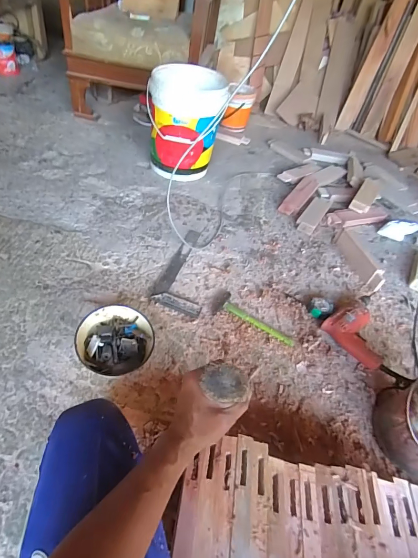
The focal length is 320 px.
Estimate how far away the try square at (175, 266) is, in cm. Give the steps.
Edge pixels: (189, 230), (191, 317)
Physical size ≈ 28.6 cm
Apparent size = √((191 - 189)² + (317 - 230)²) = 87 px
Depth = focal length · physical size / apparent size = 320 · 28.6 / 87 = 105.2 cm
